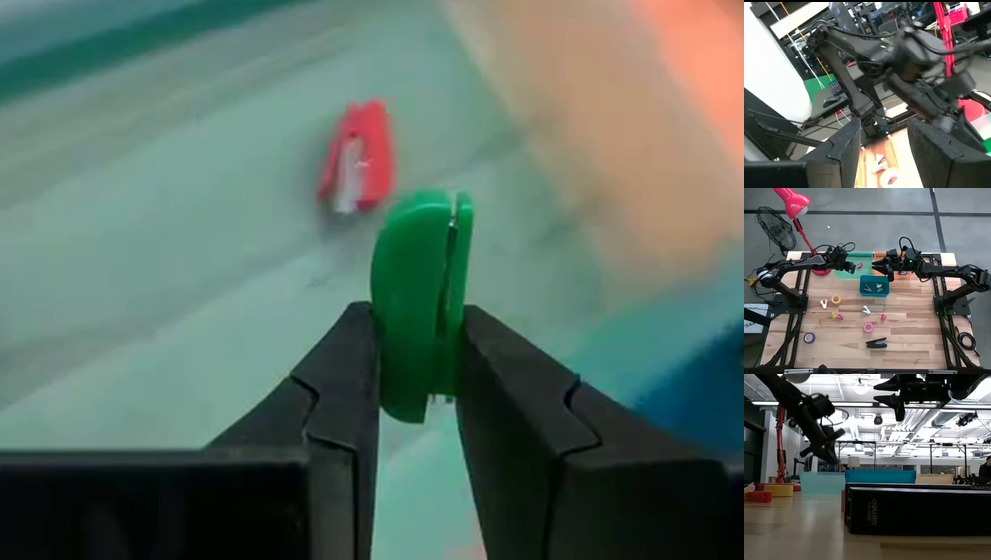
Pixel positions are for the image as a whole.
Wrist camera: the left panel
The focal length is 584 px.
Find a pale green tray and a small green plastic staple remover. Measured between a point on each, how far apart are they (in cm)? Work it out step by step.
Pale green tray: pixel (106, 289), depth ≈ 19.1 cm
Small green plastic staple remover: pixel (419, 294), depth ≈ 9.5 cm
Difference in the image plane ≈ 9.4 cm
Depth difference = 19.1 - 9.5 = 9.6 cm
Total distance = sqrt(difference in the image plane^2 + depth difference^2) = sqrt(9.4^2 + 9.6^2) = 13.4 cm
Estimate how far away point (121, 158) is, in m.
0.20
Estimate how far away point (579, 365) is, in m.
0.23
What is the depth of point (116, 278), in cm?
19.3
